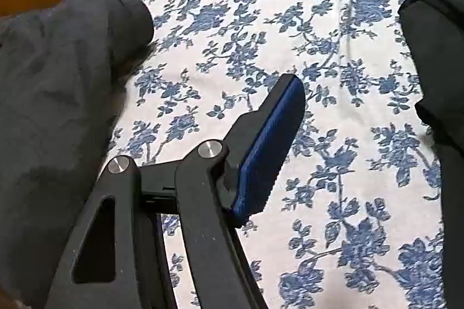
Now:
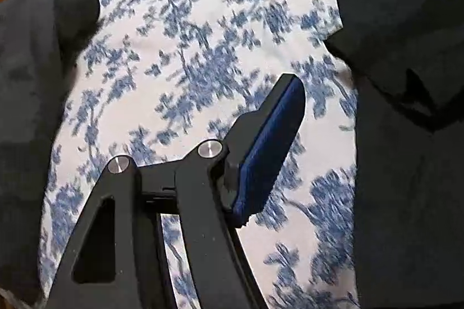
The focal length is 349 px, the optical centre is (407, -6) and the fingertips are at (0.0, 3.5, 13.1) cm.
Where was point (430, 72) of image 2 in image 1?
out of view
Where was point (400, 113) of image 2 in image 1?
out of view
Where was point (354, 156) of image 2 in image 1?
[439, 226]
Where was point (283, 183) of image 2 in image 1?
[372, 249]
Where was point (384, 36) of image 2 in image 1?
out of view
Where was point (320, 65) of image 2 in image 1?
[402, 134]
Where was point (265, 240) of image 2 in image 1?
[358, 302]
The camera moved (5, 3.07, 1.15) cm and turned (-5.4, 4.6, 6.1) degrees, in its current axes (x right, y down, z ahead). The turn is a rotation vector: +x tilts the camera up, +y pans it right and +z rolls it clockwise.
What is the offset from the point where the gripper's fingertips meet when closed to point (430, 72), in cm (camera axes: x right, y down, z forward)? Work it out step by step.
Same point in image 1: out of view, so can't triangulate
Depth by eye ~ 20.5 cm
Right of the camera = (x - centre x) * depth / focal length = (430 - 407) * 20.5 / 349 = 1.4 cm
Down from the camera = (y - centre y) * depth / focal length = (72 - (-6)) * 20.5 / 349 = 4.6 cm
Offset = (right, down, depth) - fingertips = (1.4, 4.6, 20.5) - (0.0, 3.5, 13.1) = (1.4, 1.1, 7.4) cm
Would closing now pinch that exact spot? no
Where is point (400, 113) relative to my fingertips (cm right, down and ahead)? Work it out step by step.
Same point in image 1: out of view, so can't triangulate
Depth by eye ~ 20.0 cm
Right of the camera ~ -0.4 cm
Down from the camera ~ 7.1 cm
Offset = (right, down, depth) - fingertips = (-0.4, 7.1, 20.0) - (0.0, 3.5, 13.1) = (-0.4, 3.6, 6.9) cm
Would closing now pinch that exact spot? no
